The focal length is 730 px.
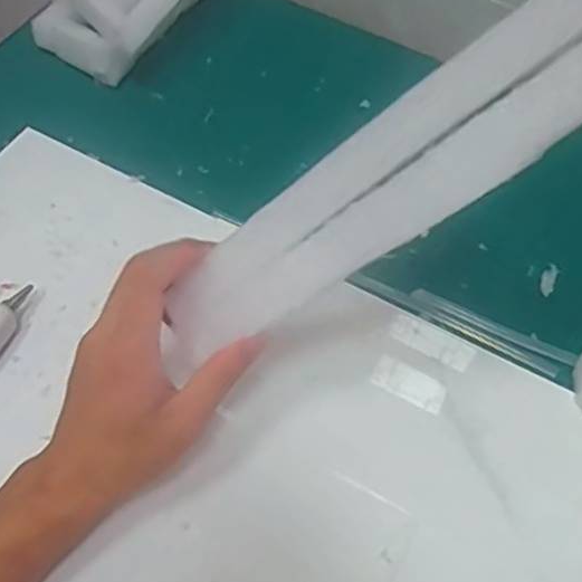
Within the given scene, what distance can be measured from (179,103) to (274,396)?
11.47 inches

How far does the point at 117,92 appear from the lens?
2.027 feet

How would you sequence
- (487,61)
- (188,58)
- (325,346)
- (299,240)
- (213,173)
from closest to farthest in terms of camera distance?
(487,61) → (299,240) → (325,346) → (213,173) → (188,58)

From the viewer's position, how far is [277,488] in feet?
1.405

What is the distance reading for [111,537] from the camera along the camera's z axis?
1.331 ft

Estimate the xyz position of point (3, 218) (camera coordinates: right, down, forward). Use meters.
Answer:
(-0.205, -0.052, 0.515)

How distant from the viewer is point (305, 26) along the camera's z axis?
64.1cm

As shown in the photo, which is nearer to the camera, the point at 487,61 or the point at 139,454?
the point at 487,61

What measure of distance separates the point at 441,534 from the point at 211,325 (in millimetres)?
184

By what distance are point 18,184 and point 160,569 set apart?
0.301 metres

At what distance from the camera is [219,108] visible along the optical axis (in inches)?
24.18

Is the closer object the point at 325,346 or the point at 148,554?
the point at 148,554

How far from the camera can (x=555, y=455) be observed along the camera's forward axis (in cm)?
45.6

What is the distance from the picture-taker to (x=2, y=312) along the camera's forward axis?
45.2 cm

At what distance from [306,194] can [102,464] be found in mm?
166

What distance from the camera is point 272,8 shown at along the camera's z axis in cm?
66.0

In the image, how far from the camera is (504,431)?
465 mm

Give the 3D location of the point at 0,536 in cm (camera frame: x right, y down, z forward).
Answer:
(-14.2, 12.0, 35.1)

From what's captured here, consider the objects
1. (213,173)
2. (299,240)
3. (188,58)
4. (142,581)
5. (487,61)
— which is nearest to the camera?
(487,61)

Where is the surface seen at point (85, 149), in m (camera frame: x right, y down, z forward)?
(-0.167, -0.115, 0.589)

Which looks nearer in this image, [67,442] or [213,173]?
[67,442]

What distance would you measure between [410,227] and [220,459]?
19.2cm

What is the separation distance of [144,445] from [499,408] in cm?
23.7
